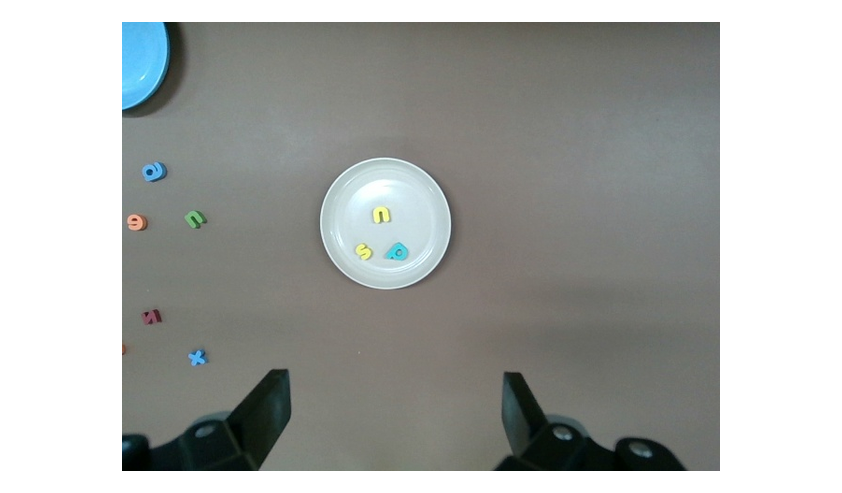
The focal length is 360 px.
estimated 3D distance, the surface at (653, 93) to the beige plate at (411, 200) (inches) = 15.2
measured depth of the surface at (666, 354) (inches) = 22.7
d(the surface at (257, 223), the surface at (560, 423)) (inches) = 22.5
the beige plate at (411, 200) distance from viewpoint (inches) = 21.9
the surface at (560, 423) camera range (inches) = 4.3
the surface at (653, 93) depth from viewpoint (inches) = 20.6
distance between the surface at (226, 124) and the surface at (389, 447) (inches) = 23.6
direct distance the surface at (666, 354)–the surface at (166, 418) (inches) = 33.9
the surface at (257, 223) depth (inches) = 22.8
